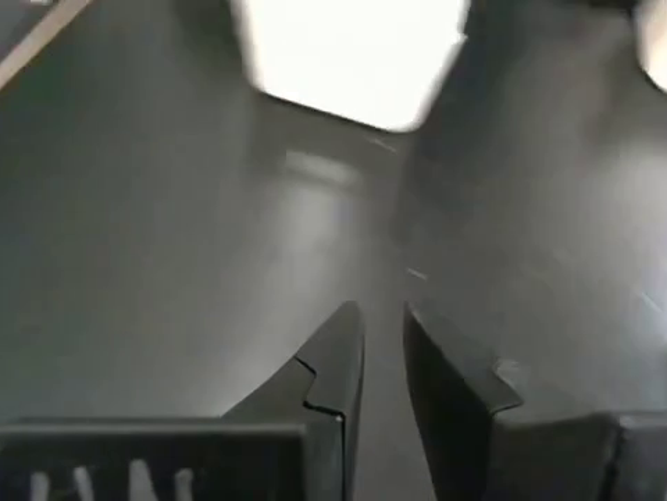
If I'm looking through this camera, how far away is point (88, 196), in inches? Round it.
11 in.
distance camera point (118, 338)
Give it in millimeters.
240 mm.
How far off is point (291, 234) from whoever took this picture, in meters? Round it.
0.28 m.
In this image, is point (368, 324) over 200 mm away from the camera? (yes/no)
Yes.
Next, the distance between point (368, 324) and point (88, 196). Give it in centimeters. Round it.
19 cm.
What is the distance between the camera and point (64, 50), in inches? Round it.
14 in.
